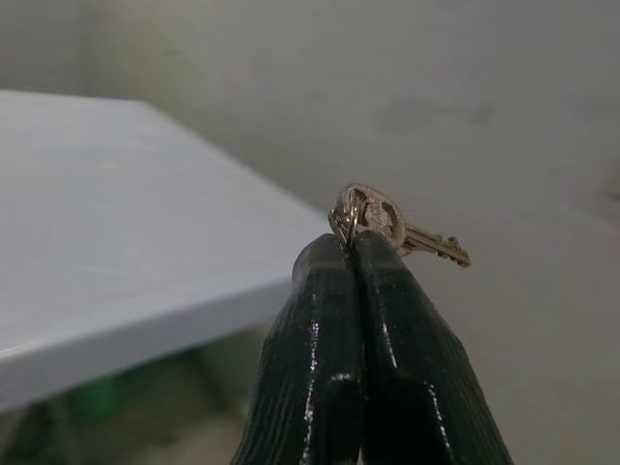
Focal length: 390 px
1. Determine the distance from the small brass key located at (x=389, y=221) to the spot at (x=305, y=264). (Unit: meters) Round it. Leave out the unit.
0.04
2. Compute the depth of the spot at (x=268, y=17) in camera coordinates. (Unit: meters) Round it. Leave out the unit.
0.79
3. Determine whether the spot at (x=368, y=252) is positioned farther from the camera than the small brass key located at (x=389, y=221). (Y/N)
N
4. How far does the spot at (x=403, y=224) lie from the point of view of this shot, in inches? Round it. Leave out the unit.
5
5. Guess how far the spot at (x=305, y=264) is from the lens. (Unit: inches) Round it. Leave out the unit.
3
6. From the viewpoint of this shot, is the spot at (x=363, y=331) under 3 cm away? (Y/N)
N
